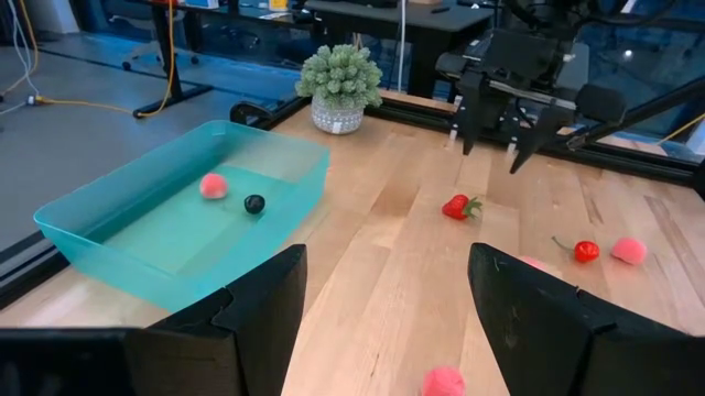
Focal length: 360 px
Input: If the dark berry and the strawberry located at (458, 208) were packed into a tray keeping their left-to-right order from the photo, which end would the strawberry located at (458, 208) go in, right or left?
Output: right
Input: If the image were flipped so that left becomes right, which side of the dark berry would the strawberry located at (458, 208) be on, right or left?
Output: left
